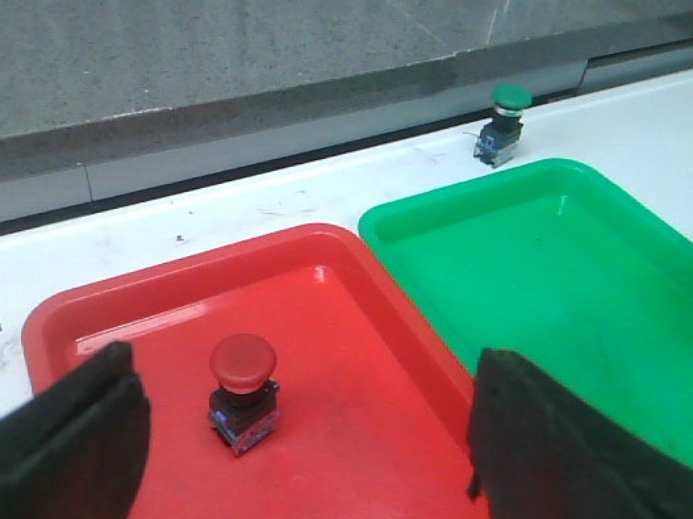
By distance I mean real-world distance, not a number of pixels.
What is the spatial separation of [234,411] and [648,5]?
2.308ft

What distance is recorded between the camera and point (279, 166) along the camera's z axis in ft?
2.15

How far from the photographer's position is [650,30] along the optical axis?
30.46 inches

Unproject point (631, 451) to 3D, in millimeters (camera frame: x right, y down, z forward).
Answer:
(34, 23, 80)

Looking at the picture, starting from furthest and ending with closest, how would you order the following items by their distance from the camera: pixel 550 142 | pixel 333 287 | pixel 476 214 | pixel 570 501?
pixel 550 142
pixel 476 214
pixel 333 287
pixel 570 501

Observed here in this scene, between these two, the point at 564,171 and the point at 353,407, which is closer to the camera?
the point at 353,407

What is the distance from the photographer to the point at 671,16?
774 millimetres

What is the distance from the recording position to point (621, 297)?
54.6 centimetres

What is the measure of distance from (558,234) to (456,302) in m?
0.14

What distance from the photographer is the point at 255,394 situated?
382 millimetres

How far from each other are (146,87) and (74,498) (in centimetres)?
52.0

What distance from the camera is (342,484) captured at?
402mm

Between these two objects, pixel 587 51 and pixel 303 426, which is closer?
pixel 303 426

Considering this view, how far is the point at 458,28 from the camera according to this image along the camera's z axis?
694 mm

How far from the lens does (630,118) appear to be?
77.2 cm

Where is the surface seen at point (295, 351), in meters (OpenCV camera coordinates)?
(-0.038, 0.068, 0.474)

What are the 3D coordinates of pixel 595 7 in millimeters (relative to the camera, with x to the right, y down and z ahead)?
(290, -296, 767)

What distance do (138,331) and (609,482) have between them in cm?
43.9

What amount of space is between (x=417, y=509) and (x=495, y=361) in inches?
12.60

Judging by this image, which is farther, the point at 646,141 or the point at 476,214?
the point at 646,141

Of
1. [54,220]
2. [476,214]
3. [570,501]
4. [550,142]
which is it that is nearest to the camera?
[570,501]

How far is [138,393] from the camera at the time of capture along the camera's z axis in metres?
0.10

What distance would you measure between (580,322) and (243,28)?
0.43 meters
